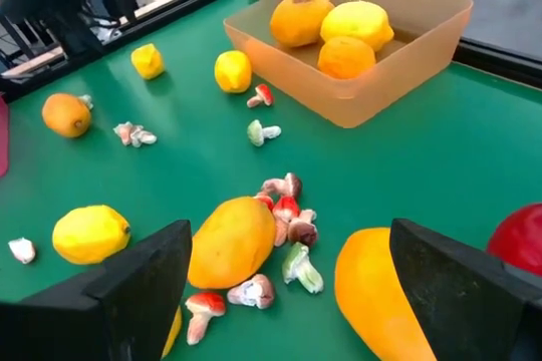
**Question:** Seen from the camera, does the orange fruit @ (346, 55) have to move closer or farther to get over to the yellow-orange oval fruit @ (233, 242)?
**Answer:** Closer

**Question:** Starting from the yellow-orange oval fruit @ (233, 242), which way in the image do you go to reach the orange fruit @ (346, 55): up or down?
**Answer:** Up

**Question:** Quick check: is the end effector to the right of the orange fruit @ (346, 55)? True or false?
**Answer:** False

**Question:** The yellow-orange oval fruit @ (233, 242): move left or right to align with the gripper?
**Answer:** Right

